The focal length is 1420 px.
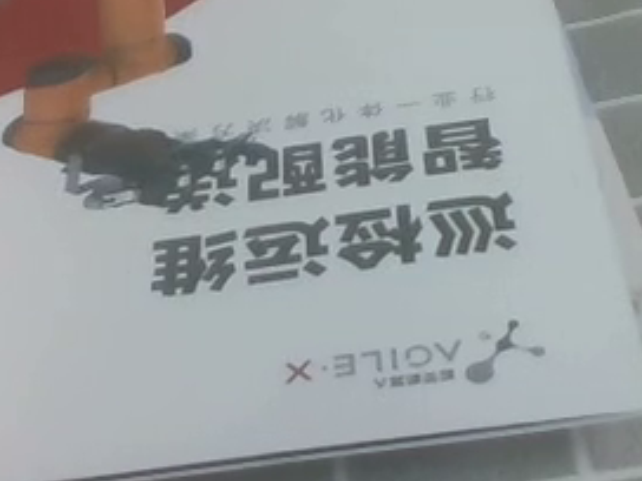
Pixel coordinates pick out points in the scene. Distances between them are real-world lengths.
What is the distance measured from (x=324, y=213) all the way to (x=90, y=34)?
0.104 meters

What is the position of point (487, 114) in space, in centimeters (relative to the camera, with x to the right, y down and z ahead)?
(3.8, -2.9, 32.5)

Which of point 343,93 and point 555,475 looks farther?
point 343,93

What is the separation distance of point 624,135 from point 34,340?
0.149 metres

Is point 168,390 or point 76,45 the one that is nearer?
point 168,390

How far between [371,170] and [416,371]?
0.204 ft

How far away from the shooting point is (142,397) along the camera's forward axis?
278 millimetres

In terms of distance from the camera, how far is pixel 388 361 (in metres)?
0.273

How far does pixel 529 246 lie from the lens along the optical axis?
29.0cm

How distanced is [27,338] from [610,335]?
118mm

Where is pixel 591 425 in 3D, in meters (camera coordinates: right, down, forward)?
(0.050, 0.034, 0.259)

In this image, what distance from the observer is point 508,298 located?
0.919 feet

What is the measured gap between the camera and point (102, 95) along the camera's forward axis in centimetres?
35.6

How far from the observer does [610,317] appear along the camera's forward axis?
0.272 meters

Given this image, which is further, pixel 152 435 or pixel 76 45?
pixel 76 45

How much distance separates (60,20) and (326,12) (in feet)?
0.238

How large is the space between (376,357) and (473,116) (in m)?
0.076

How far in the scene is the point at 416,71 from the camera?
0.342 metres

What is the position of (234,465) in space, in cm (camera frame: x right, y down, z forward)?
(-1.6, 4.2, 26.5)

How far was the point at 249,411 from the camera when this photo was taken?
10.64 inches

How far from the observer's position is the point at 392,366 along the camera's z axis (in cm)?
27.2
